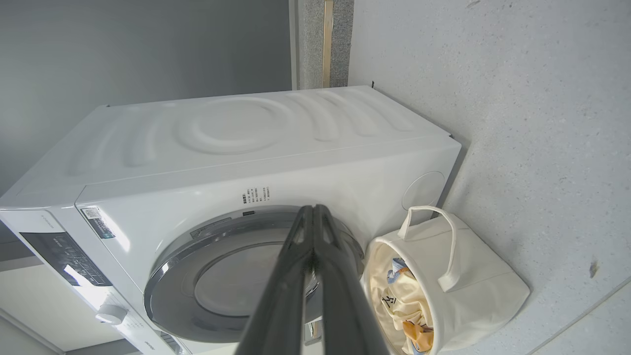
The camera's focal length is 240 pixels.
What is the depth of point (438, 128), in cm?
55.4
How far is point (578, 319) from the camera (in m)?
0.352
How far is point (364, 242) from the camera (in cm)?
60.9
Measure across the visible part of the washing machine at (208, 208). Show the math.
Real span ≈ 81.1 cm
Endpoints: (96, 316), (334, 88)
Span in the image = √((334 − 96)² + (316 − 88)²) = 330 px
